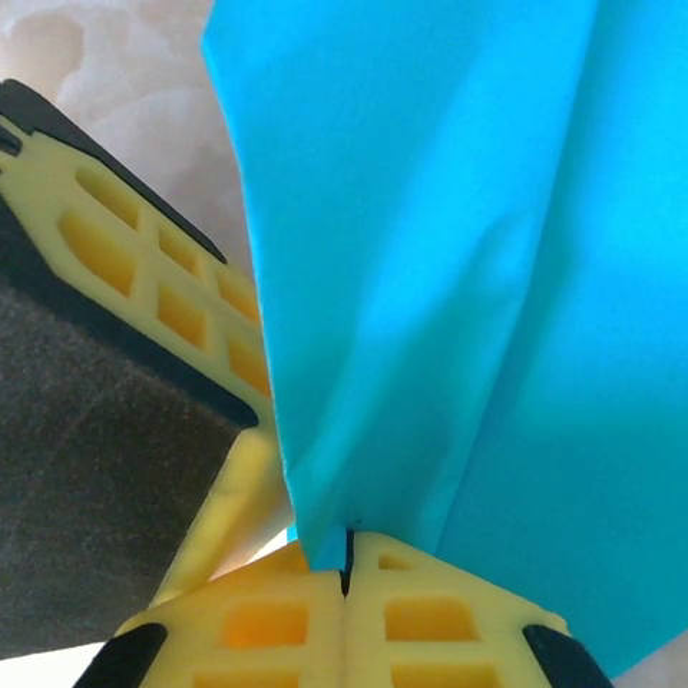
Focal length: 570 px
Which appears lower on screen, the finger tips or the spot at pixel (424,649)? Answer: the spot at pixel (424,649)
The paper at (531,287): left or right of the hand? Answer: right
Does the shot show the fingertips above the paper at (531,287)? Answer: no
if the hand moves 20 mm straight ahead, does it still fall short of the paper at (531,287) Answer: no
